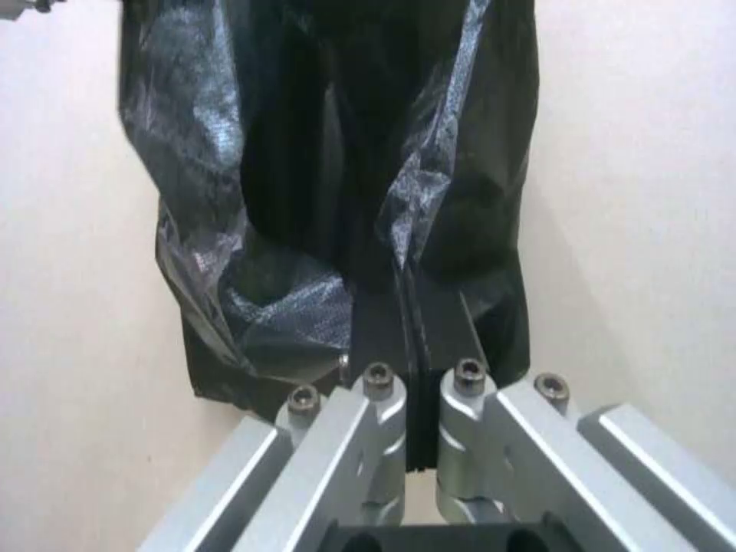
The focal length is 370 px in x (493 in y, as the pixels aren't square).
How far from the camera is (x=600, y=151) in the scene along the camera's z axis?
1.028 ft

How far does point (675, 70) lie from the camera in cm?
29.4

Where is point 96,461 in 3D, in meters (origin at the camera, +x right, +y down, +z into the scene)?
(-0.378, 0.192, 0.509)

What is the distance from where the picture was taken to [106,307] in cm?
49.3

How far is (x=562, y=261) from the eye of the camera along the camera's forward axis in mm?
329

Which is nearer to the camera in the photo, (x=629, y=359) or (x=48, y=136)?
(x=629, y=359)

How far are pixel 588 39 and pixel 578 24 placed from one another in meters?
0.01

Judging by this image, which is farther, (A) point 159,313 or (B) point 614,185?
(A) point 159,313

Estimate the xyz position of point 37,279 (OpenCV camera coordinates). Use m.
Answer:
(-0.476, 0.003, 0.527)

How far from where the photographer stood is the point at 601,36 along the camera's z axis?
0.31m

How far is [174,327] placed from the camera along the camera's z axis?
459 mm

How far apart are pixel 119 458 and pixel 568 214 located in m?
0.58

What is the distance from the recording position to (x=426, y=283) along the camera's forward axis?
129 millimetres

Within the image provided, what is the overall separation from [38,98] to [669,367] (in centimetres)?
75.7

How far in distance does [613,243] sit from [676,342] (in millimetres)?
80

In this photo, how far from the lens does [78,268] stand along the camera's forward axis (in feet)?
1.65

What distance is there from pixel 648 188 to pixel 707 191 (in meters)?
0.04

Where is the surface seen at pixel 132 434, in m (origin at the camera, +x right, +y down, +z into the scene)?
(-0.314, 0.156, 0.487)

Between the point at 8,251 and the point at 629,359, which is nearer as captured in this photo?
the point at 629,359

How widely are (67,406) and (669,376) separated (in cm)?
71.6

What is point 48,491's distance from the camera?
0.54 m
